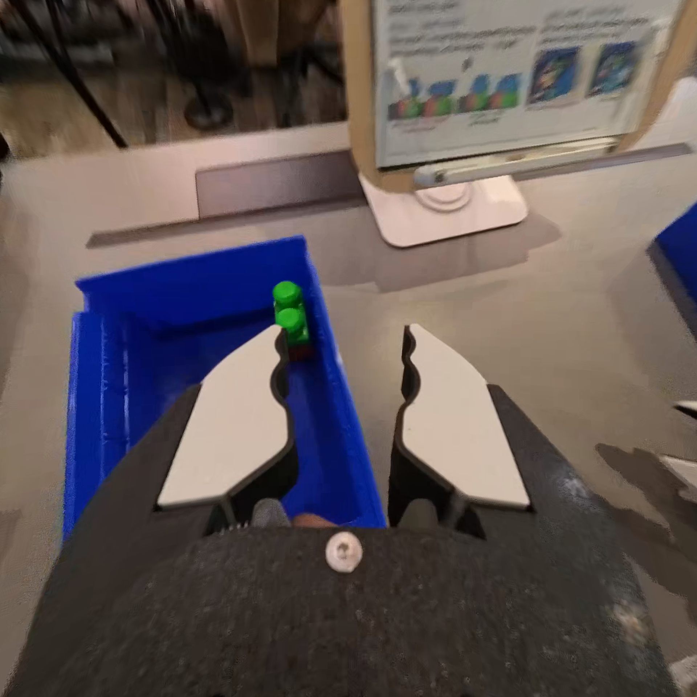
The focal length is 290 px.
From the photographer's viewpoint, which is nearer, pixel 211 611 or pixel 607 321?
pixel 211 611

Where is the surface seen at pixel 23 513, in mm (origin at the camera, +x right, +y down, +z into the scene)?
(-323, 164, 290)

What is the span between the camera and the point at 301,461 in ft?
1.03

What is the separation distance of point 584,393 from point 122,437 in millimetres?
494

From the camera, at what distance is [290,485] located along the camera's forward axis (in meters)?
0.08

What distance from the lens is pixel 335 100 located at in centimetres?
157.4

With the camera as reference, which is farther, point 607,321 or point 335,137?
point 335,137

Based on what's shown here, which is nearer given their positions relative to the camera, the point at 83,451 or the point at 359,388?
the point at 83,451

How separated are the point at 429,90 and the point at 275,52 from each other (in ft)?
4.42

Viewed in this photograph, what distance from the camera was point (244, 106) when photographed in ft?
5.10

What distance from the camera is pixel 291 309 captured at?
289 mm

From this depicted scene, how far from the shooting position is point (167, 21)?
1.39 m

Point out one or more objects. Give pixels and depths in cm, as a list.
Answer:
- blue plastic bin [113,377]: 27.1 cm
- green two-stud block [290,313]: 28.6 cm
- grey table [490,301]: 38.7 cm

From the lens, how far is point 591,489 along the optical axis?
1.036ft

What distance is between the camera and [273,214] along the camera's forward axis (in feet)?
1.39

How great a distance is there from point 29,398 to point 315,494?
33.7cm

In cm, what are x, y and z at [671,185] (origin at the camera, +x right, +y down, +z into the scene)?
(51.5, -26.1, 46.7)
